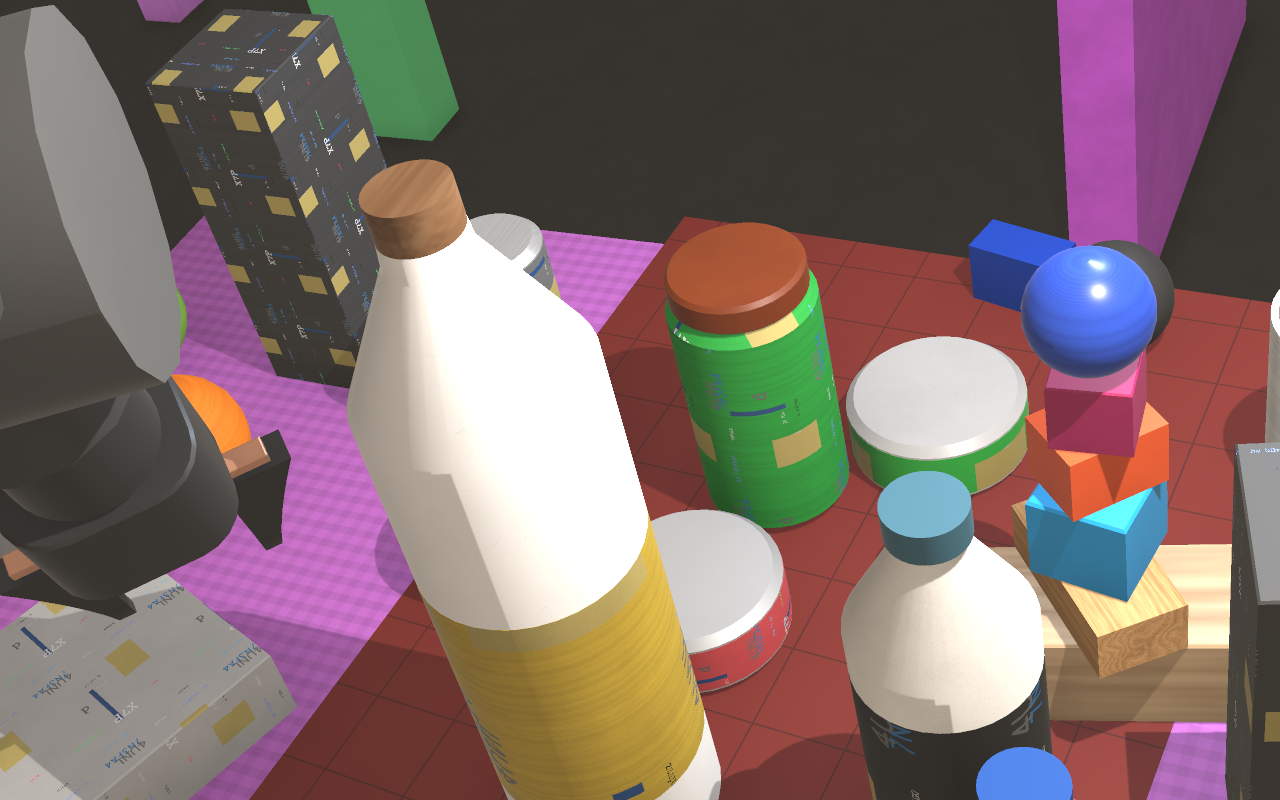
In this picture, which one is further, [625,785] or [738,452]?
[738,452]

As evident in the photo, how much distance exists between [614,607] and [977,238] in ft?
1.240

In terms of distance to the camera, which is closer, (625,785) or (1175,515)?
(625,785)

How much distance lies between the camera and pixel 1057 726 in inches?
28.18

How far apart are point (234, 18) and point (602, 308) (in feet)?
0.823

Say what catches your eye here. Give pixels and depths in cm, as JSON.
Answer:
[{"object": "ball", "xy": [1088, 312], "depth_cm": 58.4}, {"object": "cube", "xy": [1096, 411], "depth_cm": 61.4}]

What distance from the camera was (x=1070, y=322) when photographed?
1.923ft

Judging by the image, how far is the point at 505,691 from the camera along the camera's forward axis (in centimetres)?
63.0

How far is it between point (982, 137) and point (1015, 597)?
75.66 inches

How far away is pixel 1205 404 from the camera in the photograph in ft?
2.734

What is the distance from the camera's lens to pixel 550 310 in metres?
0.568

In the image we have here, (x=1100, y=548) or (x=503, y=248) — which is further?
(x=503, y=248)

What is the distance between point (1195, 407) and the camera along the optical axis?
83.3 centimetres

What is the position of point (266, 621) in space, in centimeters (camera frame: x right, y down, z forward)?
(-18.2, 10.8, 85.4)

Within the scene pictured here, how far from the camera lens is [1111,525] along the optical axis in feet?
2.103

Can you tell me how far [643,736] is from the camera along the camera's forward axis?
0.657m

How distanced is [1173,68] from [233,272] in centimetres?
143.8

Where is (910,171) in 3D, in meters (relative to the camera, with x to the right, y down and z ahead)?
(0.370, -0.313, 2.399)
